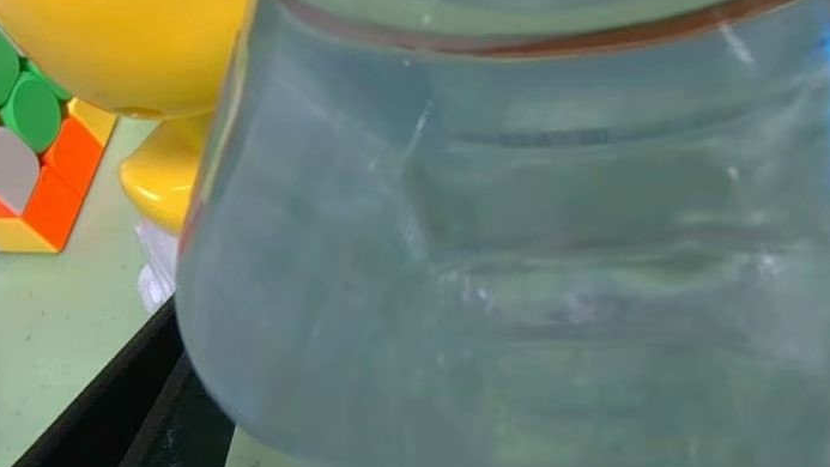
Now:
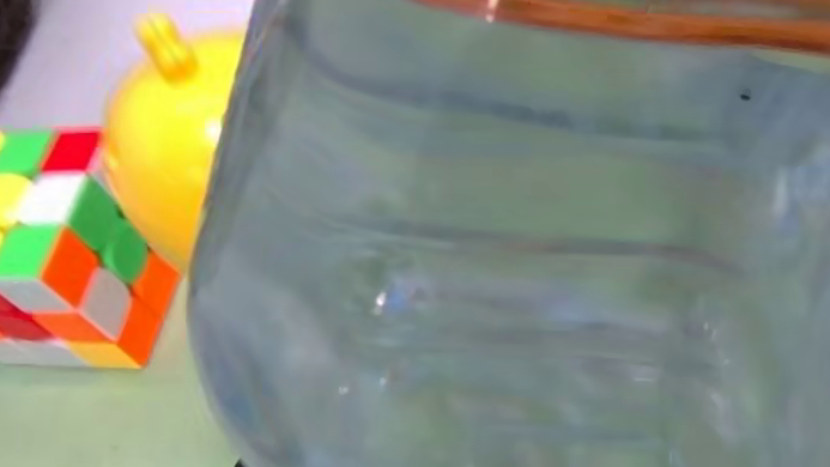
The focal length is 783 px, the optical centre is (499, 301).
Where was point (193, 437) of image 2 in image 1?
[115, 327]
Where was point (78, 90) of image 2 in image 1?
out of view
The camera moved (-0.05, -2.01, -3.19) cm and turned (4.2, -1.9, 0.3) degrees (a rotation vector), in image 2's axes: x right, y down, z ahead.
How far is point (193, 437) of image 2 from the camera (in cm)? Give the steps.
Match in image 1: (115, 327)
Lens distortion: small
With the camera's turn undone = (115, 327) rotated by (-4.2, 1.9, -0.3) degrees = (145, 386)
Shift in y = 386 - 437 = -51 px
Pixels from centre = 386 - 301 = 85 px
Depth = (focal length * move down - pixels from centre * move ahead) / shift = (783 * (-2.01) - 85 * (-3.19)) / (-51) = (-1573.83 - (-271.15)) / (-51) = -1302.68 / (-51) = 25.5 cm
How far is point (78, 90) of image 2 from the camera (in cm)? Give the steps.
Match in image 1: out of view, so can't triangulate
Depth by eye ≈ 37.1 cm
